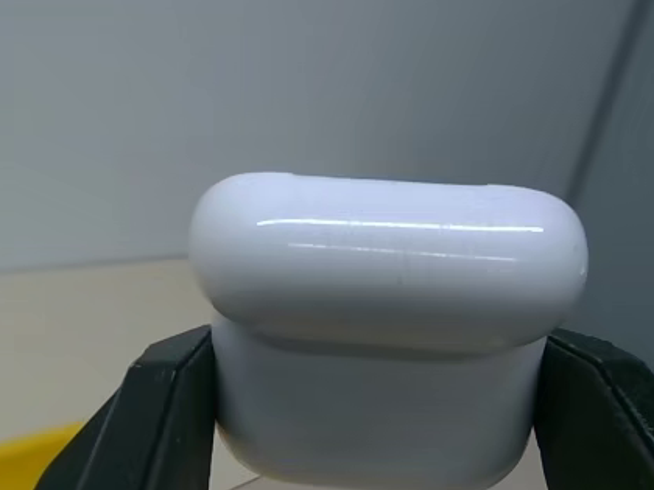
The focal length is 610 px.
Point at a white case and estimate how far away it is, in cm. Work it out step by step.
Position in the image: (390, 335)
Edge pixels: (212, 326), (544, 345)
Apparent size = sqrt((544 - 212)**2 + (345 - 326)**2) = 333 px
Physical size ~ 4.7 cm
Distance from the camera = focal length * physical size / apparent size = 610 * 4.7 / 333 = 8.6 cm
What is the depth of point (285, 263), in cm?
7.5
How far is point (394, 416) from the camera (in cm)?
8.8
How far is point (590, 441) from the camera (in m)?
0.07
